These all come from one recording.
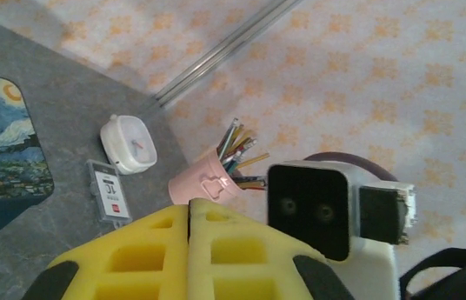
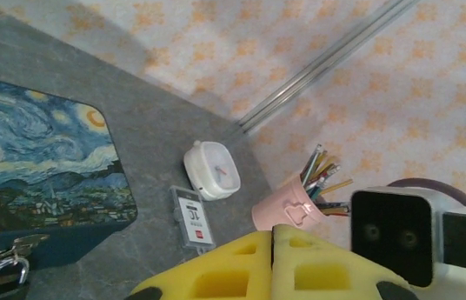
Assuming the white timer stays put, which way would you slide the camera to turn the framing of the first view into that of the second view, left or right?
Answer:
Left.
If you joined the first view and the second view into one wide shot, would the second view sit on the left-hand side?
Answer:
Yes.
